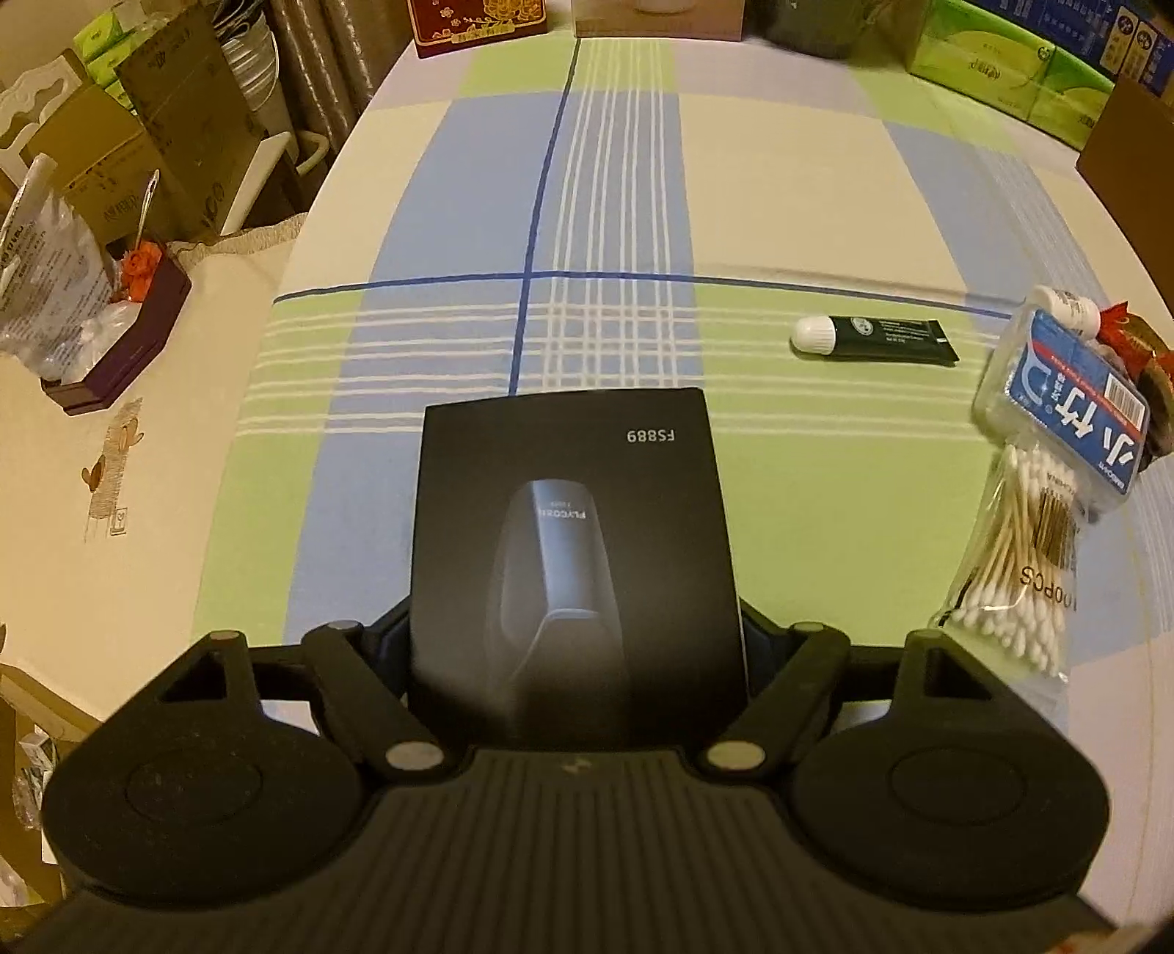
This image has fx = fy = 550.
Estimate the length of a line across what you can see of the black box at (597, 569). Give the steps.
Physical size ≈ 7.6 cm
Opposite edges: (411, 574), (730, 566)
Size in pixels = √((730 − 411)² + (574 − 566)²) = 319 px
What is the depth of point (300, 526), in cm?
18.5
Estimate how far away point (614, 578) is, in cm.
12.2
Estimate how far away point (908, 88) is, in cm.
30.5
